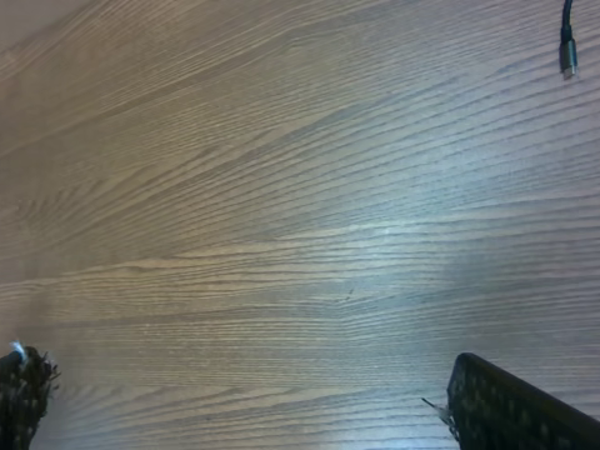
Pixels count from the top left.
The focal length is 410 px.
### The silvery plug at [568, 54]: still ahead of the fingertips after they advance 500 millimetres in the direction they face? Answer in JSON.
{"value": false}

### How much higher or lower than the tool line is the silvery plug at [568, 54], as seen by the wrist camera (mm)? Answer in JSON. Count down as positive.
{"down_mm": -60}

### Would lining up on the silvery plug at [568, 54] mean heading right? Answer in JSON.
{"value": true}

